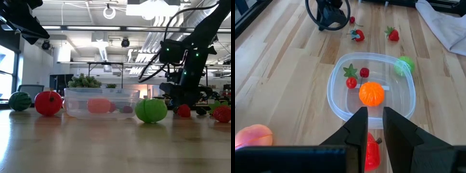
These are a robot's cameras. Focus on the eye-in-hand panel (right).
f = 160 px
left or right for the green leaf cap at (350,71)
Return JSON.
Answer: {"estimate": "left"}
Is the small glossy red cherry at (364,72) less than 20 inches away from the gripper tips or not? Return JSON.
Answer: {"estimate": true}
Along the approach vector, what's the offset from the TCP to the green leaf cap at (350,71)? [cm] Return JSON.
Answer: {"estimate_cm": 27.0}
